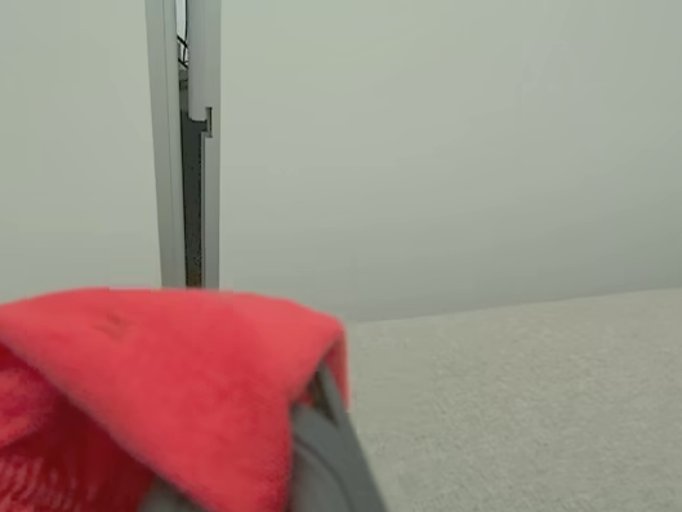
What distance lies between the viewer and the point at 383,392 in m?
0.451

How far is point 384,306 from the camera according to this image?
90.7cm

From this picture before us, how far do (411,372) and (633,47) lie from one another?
2.087ft

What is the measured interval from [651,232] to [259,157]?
2.201 feet

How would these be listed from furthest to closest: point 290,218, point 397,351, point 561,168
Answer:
point 561,168 > point 290,218 > point 397,351

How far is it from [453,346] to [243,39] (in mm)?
395

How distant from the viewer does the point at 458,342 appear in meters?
0.531

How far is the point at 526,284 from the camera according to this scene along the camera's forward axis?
99.8 cm

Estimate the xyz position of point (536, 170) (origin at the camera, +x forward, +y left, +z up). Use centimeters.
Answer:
(91.1, -26.6, 11.6)

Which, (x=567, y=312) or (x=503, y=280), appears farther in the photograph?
(x=503, y=280)

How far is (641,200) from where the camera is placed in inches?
40.03

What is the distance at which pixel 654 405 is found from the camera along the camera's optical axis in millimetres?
455

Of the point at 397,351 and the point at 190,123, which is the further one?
the point at 190,123

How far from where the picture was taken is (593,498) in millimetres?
366

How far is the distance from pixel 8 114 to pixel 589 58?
711 mm

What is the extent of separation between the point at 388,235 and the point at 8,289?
47.7cm

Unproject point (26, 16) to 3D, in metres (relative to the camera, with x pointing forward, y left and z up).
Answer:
(0.586, 0.302, 0.231)

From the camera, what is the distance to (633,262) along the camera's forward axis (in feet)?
3.512

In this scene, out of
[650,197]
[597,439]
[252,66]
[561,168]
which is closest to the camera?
[597,439]

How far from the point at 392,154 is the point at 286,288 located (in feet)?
0.705

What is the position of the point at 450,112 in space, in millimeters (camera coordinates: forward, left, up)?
(815, -133, 177)

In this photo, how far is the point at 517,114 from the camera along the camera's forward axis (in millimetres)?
859

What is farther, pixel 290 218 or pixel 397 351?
pixel 290 218
